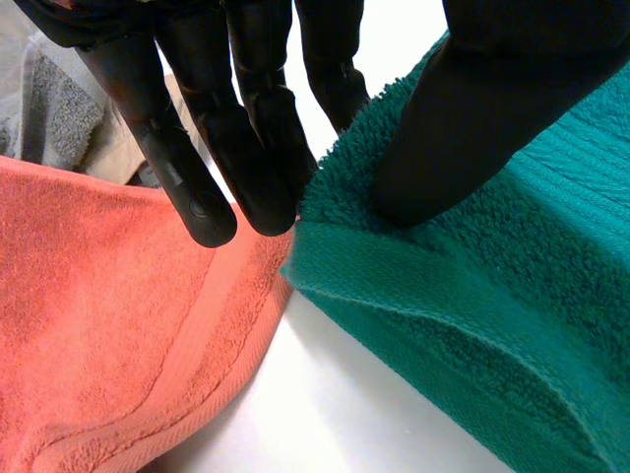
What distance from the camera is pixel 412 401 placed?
15.6 centimetres

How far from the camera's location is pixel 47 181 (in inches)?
11.64

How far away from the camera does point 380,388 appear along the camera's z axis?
0.16 meters

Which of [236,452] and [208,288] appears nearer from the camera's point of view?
[236,452]

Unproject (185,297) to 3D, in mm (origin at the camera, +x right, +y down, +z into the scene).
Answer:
(-84, 37, 248)

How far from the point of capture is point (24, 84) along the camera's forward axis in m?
0.28

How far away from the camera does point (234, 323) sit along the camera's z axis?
8.34 inches

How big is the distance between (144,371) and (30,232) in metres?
0.17

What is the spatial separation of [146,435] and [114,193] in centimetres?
19.7

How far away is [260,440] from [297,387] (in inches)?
1.13

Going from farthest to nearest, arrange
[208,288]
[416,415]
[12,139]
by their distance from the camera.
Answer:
[12,139], [208,288], [416,415]

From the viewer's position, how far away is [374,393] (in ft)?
0.53

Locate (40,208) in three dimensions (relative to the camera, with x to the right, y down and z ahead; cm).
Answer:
(-21.7, -2.5, 30.2)

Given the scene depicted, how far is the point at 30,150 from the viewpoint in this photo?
0.30 meters

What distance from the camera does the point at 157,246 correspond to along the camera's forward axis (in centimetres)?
29.2

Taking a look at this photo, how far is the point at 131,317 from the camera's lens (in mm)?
268

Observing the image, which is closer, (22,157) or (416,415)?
(416,415)

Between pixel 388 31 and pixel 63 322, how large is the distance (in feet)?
1.10

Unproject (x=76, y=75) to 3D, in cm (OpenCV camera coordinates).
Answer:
(-17.9, -12.3, 28.6)

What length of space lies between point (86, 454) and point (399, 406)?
13.9cm

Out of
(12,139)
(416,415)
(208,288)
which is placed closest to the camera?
(416,415)

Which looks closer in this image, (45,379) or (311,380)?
(311,380)

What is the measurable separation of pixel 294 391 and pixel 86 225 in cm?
23.5
